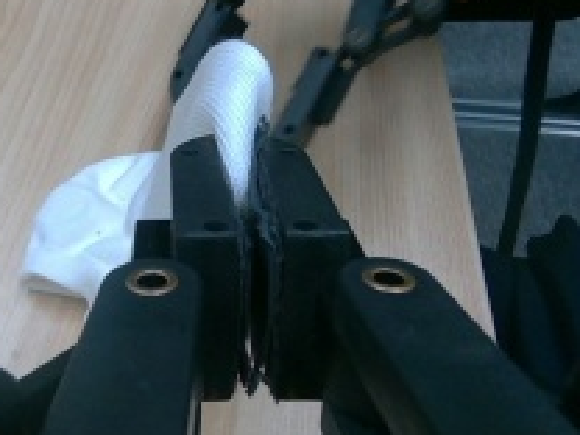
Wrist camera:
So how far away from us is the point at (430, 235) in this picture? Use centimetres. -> 24.3
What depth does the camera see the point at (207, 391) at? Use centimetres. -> 8.4
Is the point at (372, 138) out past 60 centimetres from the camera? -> No.
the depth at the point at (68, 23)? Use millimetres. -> 322
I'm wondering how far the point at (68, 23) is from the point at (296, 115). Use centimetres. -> 19.0
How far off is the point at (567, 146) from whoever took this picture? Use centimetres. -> 128.2
